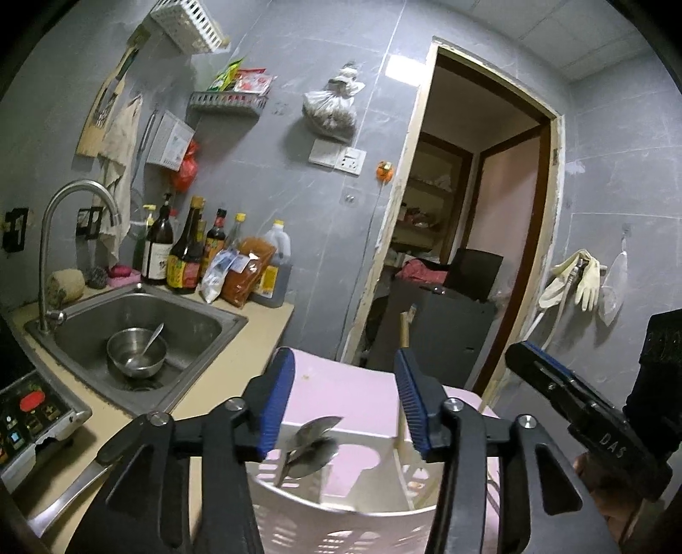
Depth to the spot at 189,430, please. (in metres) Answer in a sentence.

The estimated depth of the spot at 189,430 from the camera is 0.07m.

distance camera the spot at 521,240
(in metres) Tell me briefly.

From the lens, the spot at 521,240 is about 1.18m away.

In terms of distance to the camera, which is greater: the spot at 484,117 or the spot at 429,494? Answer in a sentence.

Between the spot at 484,117 and the spot at 429,494, the object deeper in the scene is the spot at 484,117.

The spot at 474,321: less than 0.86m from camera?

no

